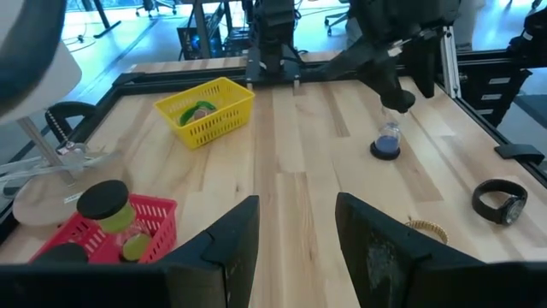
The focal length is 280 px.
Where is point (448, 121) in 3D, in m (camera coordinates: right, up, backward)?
(0.314, 0.063, -0.499)

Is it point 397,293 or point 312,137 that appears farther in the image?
point 312,137

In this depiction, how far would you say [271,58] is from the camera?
2.007 ft

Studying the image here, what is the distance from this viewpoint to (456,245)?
316 millimetres

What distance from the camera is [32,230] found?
0.342m

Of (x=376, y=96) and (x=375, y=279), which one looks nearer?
(x=375, y=279)

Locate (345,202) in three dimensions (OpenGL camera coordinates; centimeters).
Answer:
(2.4, -1.6, -9.6)

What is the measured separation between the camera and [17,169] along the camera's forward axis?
381mm

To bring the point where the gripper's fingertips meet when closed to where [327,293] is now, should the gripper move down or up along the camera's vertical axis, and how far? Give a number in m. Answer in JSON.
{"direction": "down", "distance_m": 0.123}

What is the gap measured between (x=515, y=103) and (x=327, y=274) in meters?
2.434

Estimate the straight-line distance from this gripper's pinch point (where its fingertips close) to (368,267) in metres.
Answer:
0.038

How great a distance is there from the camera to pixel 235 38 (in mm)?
2759

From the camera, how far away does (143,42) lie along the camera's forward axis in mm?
3514

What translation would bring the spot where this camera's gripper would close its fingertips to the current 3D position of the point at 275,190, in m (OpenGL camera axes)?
(-0.010, -0.029, -0.289)

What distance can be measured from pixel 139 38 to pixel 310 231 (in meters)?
4.113

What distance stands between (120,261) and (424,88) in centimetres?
43.7

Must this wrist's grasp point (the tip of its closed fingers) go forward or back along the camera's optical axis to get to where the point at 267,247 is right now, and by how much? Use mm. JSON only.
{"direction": "forward", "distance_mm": 220}

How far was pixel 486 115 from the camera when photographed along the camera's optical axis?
2.301ft

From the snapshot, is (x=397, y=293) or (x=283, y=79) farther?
(x=283, y=79)

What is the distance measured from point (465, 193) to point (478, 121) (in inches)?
7.78

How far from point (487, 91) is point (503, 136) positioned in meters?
0.271

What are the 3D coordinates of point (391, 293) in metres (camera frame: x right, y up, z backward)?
(0.028, -0.033, -0.066)

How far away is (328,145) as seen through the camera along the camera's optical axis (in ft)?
1.529

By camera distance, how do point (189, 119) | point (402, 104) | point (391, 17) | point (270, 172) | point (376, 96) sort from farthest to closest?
point (376, 96)
point (189, 119)
point (270, 172)
point (402, 104)
point (391, 17)

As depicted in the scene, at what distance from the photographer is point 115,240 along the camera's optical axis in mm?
299

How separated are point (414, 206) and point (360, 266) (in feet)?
1.053

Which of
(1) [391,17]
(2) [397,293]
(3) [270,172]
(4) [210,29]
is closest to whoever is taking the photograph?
(2) [397,293]
